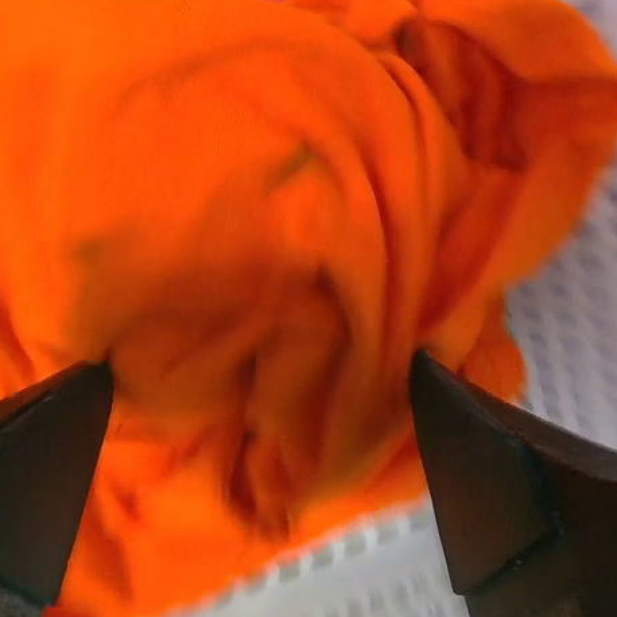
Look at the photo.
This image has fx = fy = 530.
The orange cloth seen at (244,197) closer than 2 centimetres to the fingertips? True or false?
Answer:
false
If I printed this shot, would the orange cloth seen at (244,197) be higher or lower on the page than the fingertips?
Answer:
higher
